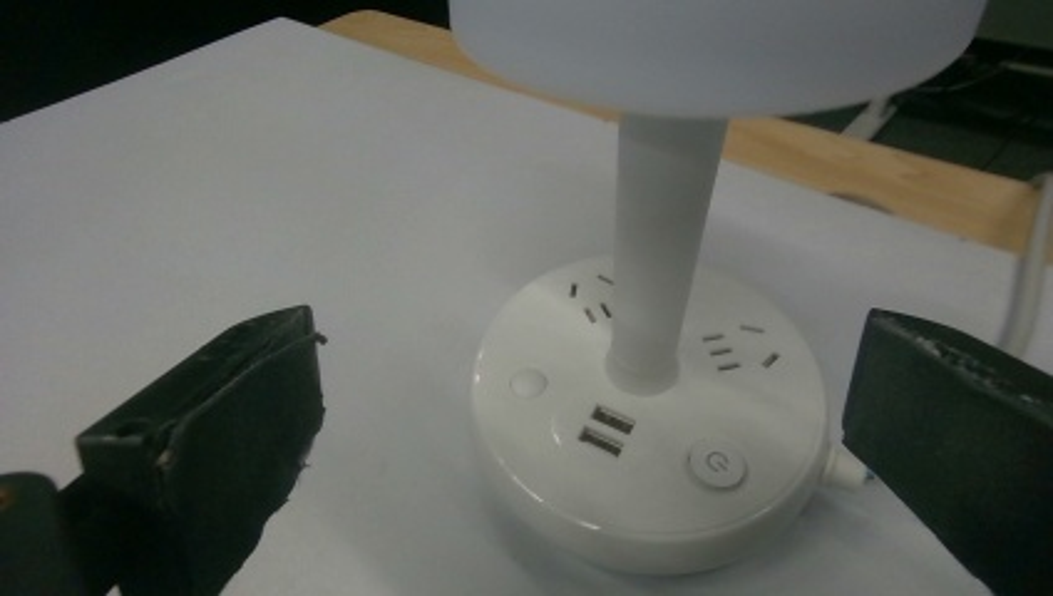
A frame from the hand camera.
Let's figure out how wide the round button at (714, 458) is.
16 millimeters
